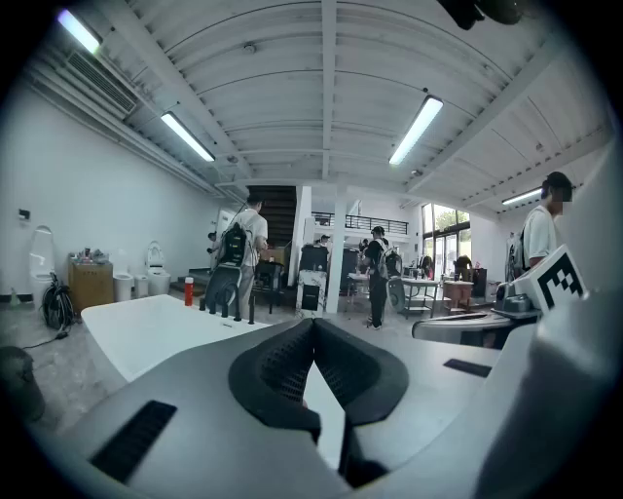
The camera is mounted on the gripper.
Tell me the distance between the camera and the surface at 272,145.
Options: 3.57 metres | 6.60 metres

3.57 metres

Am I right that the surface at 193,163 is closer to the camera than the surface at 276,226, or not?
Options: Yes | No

Yes

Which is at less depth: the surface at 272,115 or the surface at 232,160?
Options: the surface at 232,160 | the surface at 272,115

the surface at 272,115

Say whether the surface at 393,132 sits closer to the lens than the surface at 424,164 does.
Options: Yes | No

Yes

